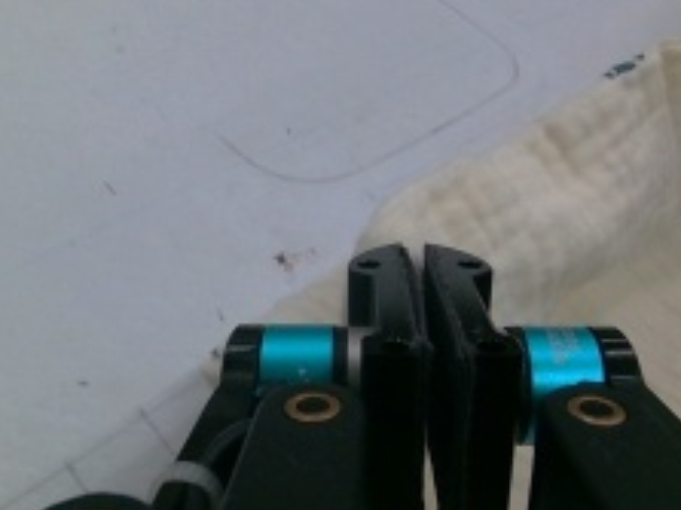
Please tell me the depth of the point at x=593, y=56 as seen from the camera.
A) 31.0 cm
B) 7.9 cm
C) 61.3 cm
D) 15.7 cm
A) 31.0 cm

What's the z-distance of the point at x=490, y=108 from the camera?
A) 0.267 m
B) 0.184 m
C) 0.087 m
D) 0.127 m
A) 0.267 m

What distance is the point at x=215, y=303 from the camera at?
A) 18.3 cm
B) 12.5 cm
A) 18.3 cm

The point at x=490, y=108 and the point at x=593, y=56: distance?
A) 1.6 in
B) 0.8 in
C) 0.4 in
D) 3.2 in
D) 3.2 in

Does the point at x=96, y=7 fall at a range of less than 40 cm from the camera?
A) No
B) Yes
B) Yes

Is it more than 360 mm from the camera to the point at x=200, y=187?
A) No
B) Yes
A) No

